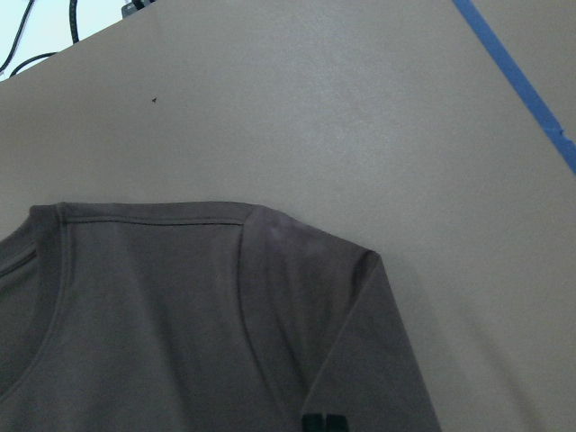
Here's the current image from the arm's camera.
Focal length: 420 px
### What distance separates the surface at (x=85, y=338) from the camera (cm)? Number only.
25.9

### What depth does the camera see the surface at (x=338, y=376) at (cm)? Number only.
21.3

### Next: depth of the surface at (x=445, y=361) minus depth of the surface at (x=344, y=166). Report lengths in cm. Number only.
-3.8

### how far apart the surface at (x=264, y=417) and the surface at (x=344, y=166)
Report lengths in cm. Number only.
15.3

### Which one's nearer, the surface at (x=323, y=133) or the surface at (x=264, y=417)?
surface at (x=264, y=417)

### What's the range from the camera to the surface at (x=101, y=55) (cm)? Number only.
31.5

